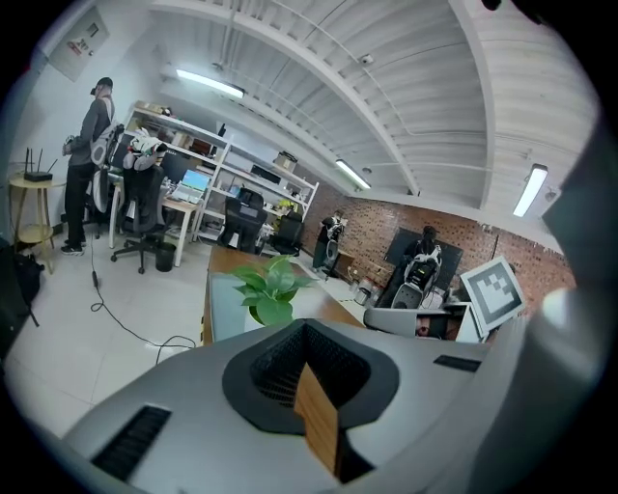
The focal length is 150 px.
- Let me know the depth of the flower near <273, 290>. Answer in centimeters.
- 27.4 centimeters from the camera.
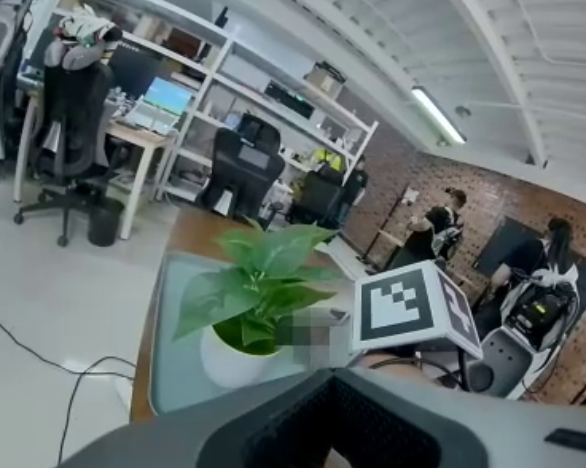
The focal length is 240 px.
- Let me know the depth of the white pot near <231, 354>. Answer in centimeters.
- 23.2 centimeters from the camera.
